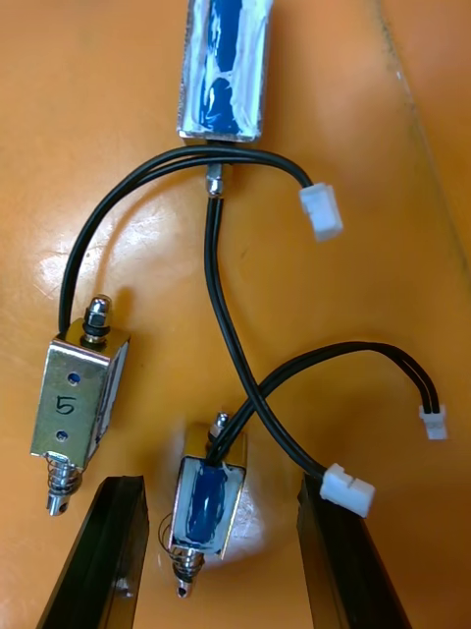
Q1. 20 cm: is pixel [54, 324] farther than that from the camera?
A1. No

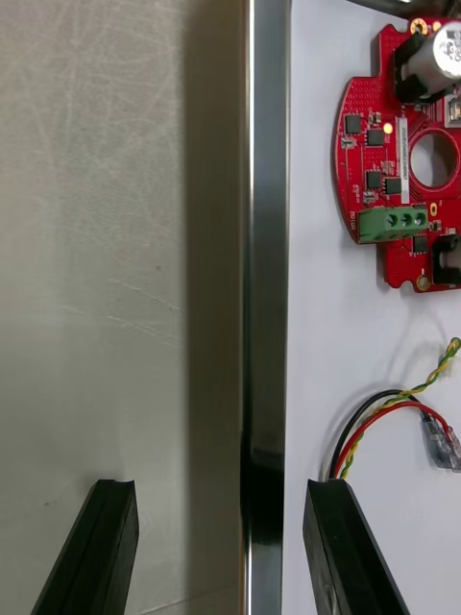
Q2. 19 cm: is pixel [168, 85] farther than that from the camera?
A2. No

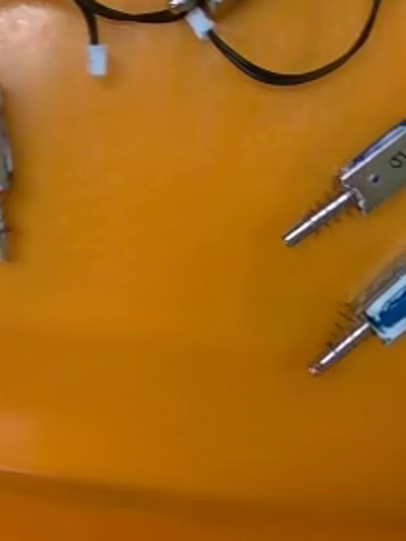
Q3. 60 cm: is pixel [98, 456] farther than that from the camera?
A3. No

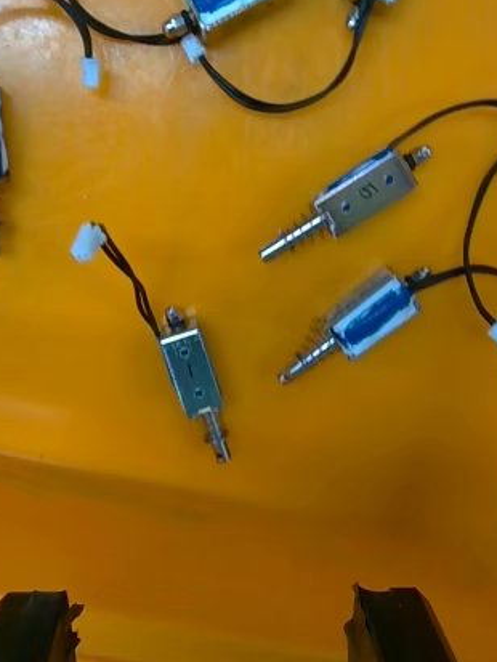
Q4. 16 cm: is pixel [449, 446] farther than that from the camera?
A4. Yes

